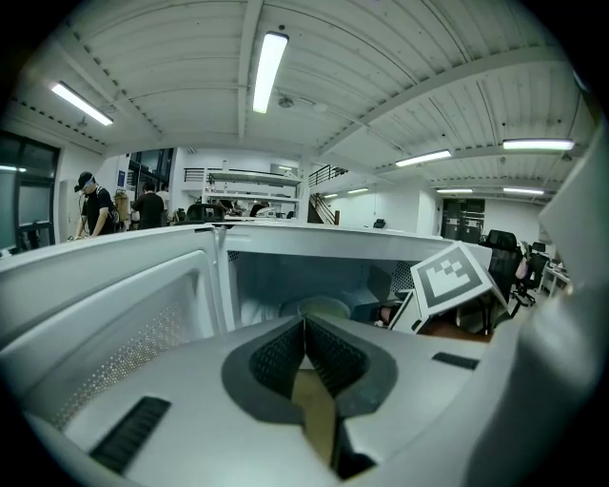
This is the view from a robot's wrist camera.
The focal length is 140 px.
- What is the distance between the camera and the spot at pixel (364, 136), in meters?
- 2.41 m
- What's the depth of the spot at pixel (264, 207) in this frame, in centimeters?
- 297 cm
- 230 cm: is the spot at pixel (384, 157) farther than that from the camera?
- yes
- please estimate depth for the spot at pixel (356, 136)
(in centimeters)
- 246 cm
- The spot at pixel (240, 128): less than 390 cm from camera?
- yes
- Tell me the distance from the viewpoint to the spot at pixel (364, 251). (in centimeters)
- 17 cm
